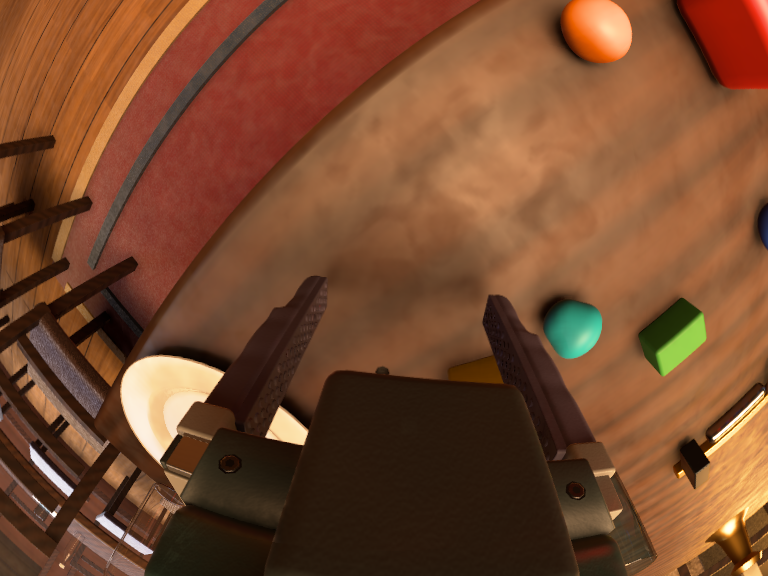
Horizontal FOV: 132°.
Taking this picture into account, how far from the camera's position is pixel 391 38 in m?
0.726

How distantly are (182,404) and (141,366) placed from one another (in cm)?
5.2

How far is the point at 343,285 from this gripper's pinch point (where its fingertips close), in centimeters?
4.3

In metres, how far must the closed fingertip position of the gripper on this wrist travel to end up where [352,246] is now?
0.043

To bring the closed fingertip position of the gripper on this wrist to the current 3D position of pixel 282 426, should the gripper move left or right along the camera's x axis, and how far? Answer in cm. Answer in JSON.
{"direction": "left", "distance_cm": 8.6}

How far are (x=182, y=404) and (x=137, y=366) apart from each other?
0.053 m

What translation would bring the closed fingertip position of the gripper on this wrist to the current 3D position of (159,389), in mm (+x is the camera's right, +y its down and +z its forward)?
(-198, 78, 58)

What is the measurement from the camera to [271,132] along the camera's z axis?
0.851 metres

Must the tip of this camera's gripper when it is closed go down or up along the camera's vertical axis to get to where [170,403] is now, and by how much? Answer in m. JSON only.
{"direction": "down", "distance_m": 0.097}

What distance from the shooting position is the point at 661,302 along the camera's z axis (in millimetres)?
180

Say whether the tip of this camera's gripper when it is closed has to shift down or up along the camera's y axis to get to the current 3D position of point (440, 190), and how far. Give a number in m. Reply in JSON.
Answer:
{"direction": "up", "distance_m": 0.057}

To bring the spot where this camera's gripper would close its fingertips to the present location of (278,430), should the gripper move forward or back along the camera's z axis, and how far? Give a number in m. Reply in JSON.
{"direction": "forward", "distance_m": 0.058}

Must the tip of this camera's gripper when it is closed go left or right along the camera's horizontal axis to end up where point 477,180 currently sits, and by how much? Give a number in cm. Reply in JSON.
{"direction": "right", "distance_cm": 3.7}

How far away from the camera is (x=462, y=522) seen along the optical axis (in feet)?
0.090

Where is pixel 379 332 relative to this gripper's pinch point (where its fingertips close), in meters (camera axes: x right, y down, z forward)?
(-0.014, 0.021, 0.035)

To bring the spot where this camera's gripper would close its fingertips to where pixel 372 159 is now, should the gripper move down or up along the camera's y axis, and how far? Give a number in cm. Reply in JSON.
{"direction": "up", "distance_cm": 7.2}

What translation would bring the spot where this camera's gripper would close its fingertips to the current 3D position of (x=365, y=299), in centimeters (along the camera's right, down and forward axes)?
(-2.2, 0.0, 2.7)

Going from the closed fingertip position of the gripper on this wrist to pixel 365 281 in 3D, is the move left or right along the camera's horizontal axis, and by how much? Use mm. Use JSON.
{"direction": "left", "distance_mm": 22}

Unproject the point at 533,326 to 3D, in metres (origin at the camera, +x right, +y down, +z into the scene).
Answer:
(0.094, 0.024, 0.194)

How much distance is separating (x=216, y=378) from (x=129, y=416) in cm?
15.2
